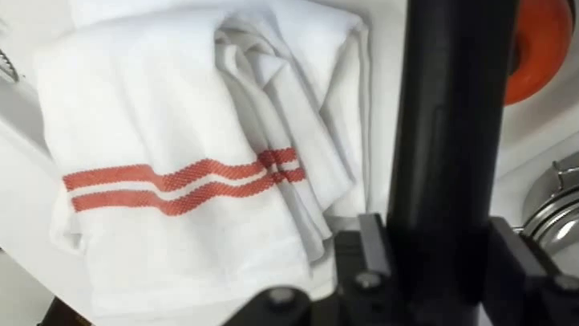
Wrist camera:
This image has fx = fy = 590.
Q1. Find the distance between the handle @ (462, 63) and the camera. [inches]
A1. It's about 5.5 inches away.

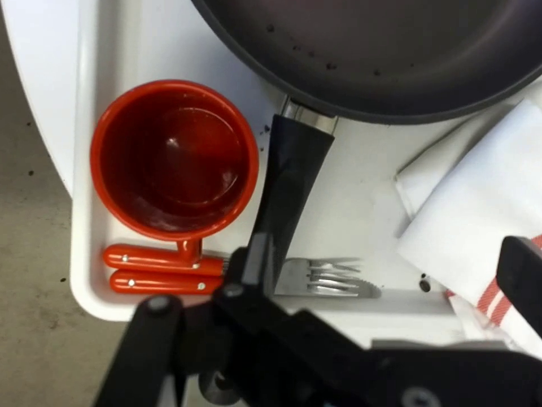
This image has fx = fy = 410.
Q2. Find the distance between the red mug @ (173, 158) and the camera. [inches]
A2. It's about 12.5 inches away.

